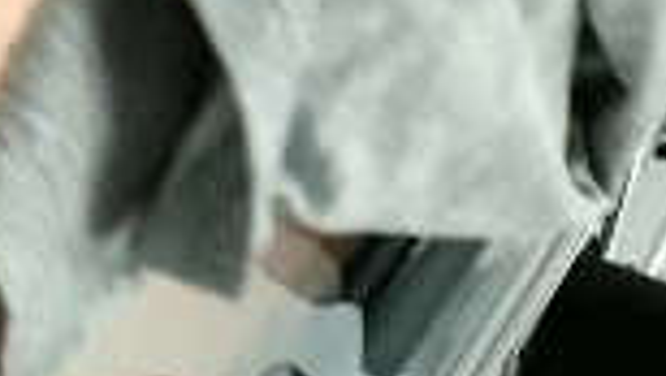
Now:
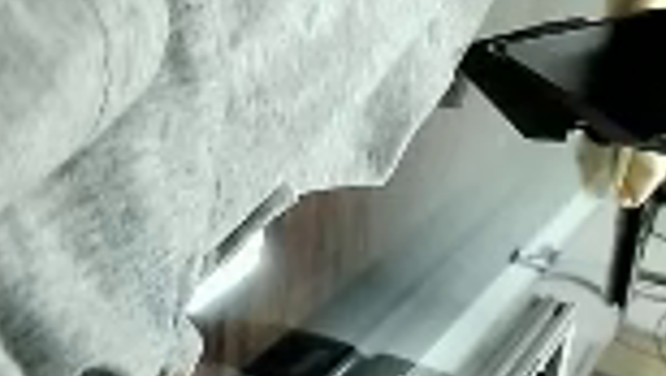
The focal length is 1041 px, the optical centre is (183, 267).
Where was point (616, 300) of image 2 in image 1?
out of view
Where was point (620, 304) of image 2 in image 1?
out of view
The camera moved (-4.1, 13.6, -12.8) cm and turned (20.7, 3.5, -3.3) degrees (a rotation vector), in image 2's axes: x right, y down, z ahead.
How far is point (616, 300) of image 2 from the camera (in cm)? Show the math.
Match in image 1: out of view, so can't triangulate
Depth ≈ 111.0 cm
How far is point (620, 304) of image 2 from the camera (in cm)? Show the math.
Match in image 1: out of view, so can't triangulate
Depth ≈ 112.7 cm
